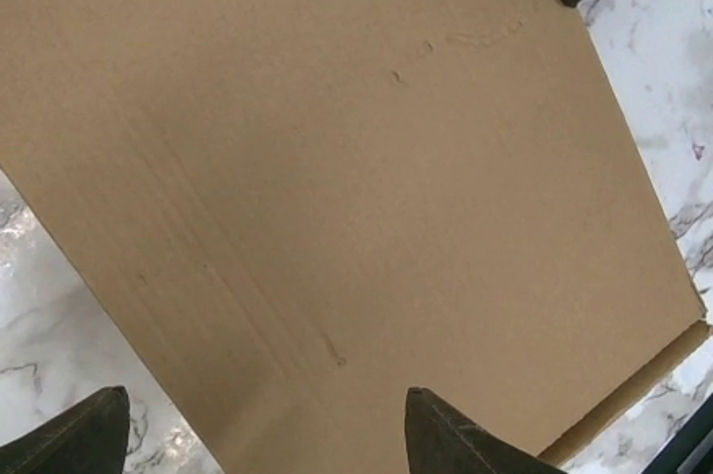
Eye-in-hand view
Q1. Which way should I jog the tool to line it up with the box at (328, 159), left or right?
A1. Right.

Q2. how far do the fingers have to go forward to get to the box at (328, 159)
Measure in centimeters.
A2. 7.8 cm.

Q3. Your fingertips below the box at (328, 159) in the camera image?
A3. Yes.

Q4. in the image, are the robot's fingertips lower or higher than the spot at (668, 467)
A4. Higher.

